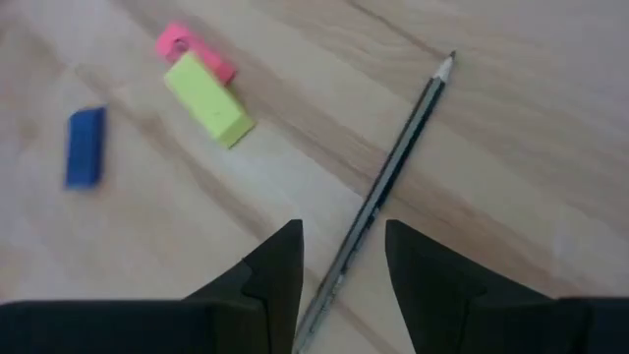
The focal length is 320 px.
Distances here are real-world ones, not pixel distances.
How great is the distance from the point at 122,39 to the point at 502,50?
0.21m

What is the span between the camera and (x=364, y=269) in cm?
13.5

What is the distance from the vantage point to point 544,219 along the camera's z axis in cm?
11.9

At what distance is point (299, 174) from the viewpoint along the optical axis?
0.487ft

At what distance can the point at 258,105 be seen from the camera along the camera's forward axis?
15.9cm

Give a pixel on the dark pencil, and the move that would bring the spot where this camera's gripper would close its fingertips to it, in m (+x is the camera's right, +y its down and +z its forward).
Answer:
(393, 171), offset (0.023, -0.023, 0.026)

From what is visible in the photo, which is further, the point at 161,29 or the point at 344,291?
the point at 161,29

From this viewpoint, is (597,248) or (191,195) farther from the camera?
(191,195)

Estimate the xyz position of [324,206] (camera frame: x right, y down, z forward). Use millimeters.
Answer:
(4, 12, 143)

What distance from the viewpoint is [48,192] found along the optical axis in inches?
7.61

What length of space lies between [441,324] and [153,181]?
0.16 meters

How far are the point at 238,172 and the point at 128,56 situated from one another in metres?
0.11

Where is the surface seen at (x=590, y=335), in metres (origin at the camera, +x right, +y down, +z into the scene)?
(0.032, 0.018, 0.036)

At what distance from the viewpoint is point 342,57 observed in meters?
0.15

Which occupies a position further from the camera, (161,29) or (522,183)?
(161,29)

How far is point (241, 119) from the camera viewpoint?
155 millimetres

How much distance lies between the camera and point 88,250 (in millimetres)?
179

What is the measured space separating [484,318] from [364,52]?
4.87 inches
